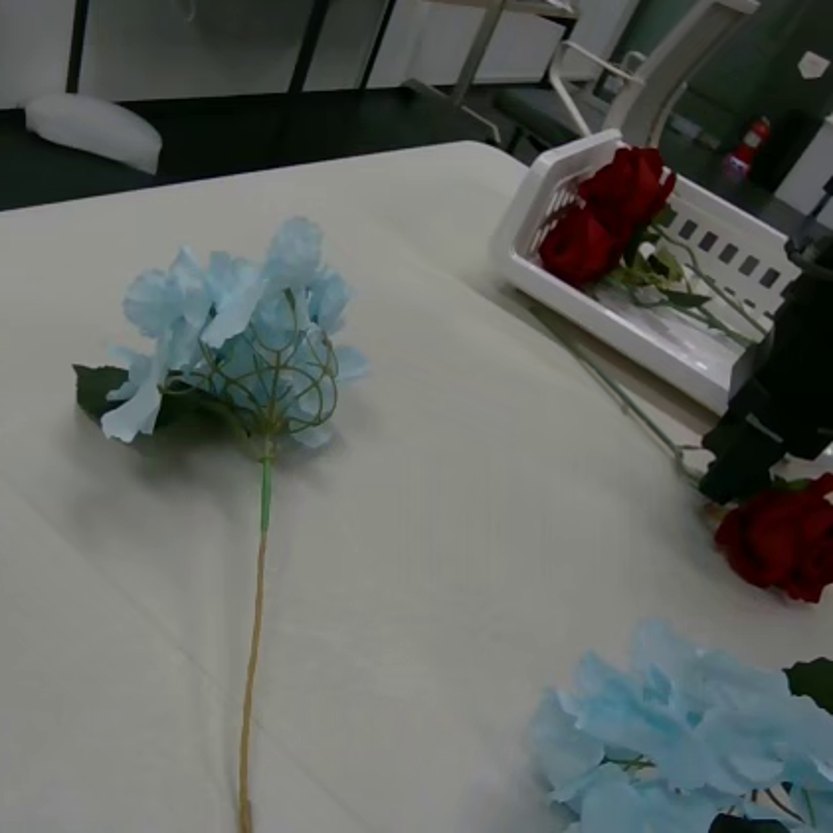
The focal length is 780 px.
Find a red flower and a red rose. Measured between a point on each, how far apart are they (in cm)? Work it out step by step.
Red flower: pixel (634, 186), depth ~ 73.6 cm
Red rose: pixel (574, 248), depth ~ 73.0 cm
Offset in the image plane ~ 8.4 cm
Depth offset = 73.6 - 73.0 = 0.6 cm
Total distance = sqrt(offset in the image plane**2 + depth offset**2) = sqrt(8.4**2 + 0.6**2) = 8.4 cm
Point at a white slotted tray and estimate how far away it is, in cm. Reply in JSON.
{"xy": [752, 262], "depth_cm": 82.4}
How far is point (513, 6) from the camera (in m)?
2.497
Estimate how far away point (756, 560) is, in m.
0.516
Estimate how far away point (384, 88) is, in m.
3.731
